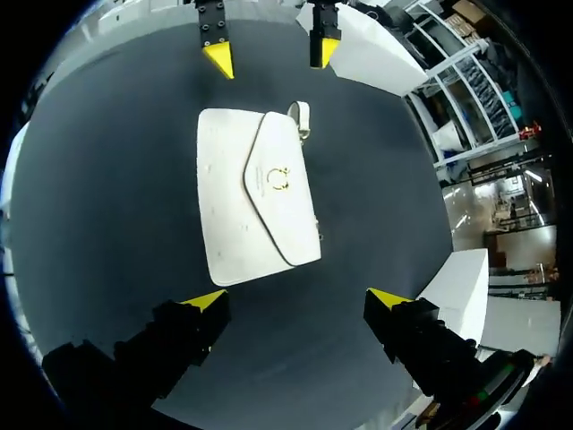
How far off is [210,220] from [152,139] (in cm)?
17.7

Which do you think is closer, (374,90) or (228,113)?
(228,113)

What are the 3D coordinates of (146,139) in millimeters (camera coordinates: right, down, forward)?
(-221, -123, 194)

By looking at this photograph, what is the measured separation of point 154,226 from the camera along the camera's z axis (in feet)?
0.632

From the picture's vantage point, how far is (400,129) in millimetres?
434

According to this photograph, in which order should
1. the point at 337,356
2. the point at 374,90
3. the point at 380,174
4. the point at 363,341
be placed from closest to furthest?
the point at 337,356 < the point at 363,341 < the point at 380,174 < the point at 374,90

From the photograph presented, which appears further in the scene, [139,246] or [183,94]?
[183,94]

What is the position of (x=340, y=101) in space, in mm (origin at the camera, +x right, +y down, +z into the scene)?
(97, -267, 349)

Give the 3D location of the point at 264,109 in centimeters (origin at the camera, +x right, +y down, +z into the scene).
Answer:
(-5.4, -18.9, 27.4)

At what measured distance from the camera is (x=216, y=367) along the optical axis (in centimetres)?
19.2

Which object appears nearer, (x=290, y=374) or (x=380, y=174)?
(x=290, y=374)

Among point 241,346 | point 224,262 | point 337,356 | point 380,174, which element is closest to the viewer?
point 224,262

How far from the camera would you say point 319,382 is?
0.245m

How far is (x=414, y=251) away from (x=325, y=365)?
1.011 ft

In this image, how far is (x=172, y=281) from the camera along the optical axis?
0.635 ft

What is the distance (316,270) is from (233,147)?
20.0 centimetres

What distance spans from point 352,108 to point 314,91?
3.77 inches

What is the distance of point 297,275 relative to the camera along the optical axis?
0.260 m

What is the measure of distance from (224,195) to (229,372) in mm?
245

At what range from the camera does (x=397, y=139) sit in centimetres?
41.3

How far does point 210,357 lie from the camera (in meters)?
0.193

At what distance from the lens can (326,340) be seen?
0.862ft

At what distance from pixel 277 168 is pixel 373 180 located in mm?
226
